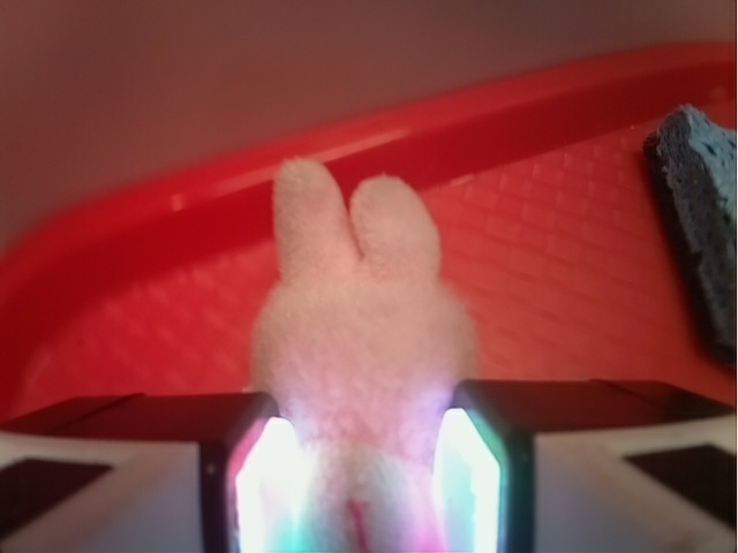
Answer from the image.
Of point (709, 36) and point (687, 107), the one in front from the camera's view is point (687, 107).
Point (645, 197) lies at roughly 10.1cm from the camera.
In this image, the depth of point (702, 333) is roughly 8.3cm.
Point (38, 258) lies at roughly 8.5cm from the camera.
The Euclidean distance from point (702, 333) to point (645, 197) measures 4.0cm.
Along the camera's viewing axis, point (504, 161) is 10.7cm out.
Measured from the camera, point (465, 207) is 10.2cm away.
